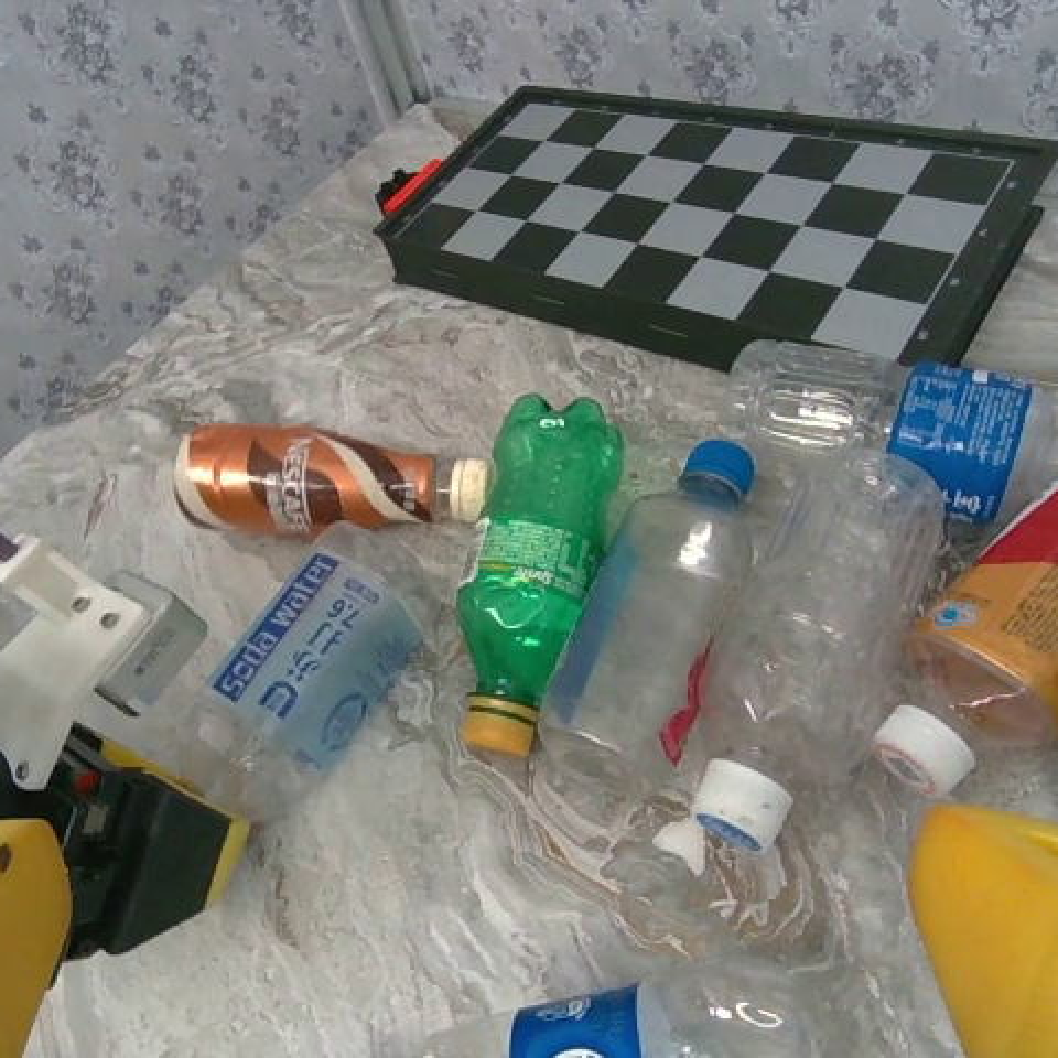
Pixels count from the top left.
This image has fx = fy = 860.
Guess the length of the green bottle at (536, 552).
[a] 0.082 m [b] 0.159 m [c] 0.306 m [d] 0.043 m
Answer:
b
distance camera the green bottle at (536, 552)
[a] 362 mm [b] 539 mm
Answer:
a
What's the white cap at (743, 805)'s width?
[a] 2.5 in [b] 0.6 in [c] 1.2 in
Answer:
c
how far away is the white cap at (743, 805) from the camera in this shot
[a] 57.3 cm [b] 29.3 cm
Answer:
b
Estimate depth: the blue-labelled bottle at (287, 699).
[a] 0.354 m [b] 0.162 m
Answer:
a
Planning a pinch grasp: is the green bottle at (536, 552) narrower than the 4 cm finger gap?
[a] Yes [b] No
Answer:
b
